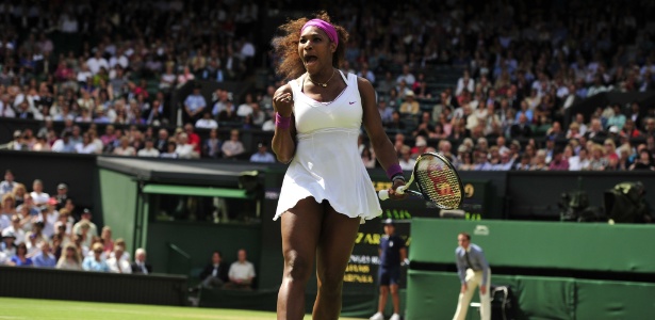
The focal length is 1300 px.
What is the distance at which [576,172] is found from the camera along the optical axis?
2264 centimetres

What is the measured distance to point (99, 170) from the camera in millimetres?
26266

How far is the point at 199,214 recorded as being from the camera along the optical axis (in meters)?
25.1

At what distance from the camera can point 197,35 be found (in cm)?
3231

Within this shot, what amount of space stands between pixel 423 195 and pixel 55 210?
57.4 feet

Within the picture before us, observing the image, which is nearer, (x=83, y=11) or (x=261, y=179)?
(x=261, y=179)

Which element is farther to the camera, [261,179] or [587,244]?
[261,179]

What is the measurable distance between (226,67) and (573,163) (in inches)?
417

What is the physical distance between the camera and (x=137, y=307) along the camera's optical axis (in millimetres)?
18531

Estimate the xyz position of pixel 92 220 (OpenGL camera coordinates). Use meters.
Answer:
(-4.85, -1.24, -26.77)

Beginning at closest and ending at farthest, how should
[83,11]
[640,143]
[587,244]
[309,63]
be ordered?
[309,63] < [587,244] < [640,143] < [83,11]

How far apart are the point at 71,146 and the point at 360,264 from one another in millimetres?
7094

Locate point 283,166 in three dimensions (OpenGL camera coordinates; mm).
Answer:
(-784, -124, -23312)

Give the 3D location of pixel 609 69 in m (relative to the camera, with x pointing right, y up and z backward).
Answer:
(6.37, 2.03, -29.34)

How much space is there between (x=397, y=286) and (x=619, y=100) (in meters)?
8.20

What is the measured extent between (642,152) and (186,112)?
10077 mm

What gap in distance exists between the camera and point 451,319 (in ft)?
62.0

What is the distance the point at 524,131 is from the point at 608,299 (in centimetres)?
821

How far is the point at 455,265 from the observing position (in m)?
19.1

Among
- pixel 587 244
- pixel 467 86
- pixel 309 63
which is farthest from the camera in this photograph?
pixel 467 86

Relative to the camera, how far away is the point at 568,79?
28250 millimetres

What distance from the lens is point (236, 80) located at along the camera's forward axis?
30.7 meters
